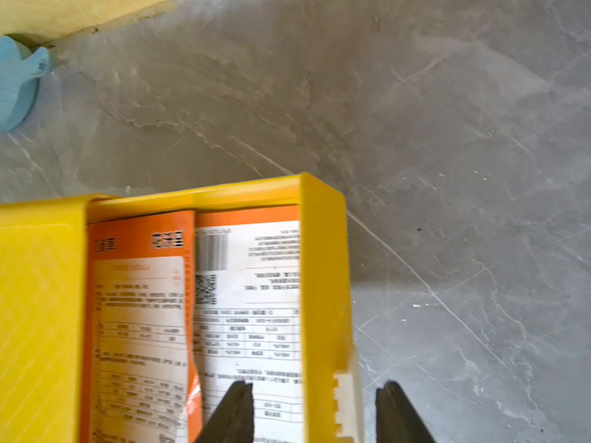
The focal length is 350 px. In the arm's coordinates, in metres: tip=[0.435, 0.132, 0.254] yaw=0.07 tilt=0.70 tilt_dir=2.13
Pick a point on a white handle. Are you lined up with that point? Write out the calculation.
White handle: pixel (349, 400)
Spot straight below the gripper: (405, 297)
Gap right in the image ≈ -0.002 m
Gap up in the image ≈ -0.020 m
Image right, in the arm's axes = (cos(yaw), sin(yaw)) = (cos(0.07), sin(0.07)) = (0.998, 0.070)
Image up, in the arm's axes = (-sin(yaw), cos(yaw)) = (-0.070, 0.998)
Move = gap right × image right + gap up × image up = -0.002 × (0.998, 0.070) + (-0.020) × (-0.070, 0.998) = (-0.001, -0.020) m
Target = tip + move = (0.435, 0.132) + (-0.001, -0.020) = (0.434, 0.112) m
Length of the move = √((-0.001)² + (-0.020)²) = 0.02002 m
Lined up (within 0.02 m)? 0.02002 ≥ 0.02, so no
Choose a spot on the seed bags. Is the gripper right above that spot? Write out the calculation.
Seed bags: pixel (251, 298)
Spot straight below the gripper: (405, 297)
Gap right in the image ≈ -0.066 m
Gap up in the image ≈ 0.013 m
Image right, in the arm's axes = (cos(yaw), sin(yaw)) = (cos(0.07), sin(0.07)) = (0.998, 0.070)
Image up, in the arm's axes = (-sin(yaw), cos(yaw)) = (-0.070, 0.998)
Move = gap right × image right + gap up × image up = -0.066 × (0.998, 0.070) + 0.013 × (-0.070, 0.998) = (-0.067, 0.008) m
Target = tip + move = (0.435, 0.132) + (-0.067, 0.008) = (0.368, 0.140) m
Length of the move = √((-0.067)² + 0.008²) = 0.067 m
Lined up (within 0.02 m)? 0.067 ≥ 0.02, so no
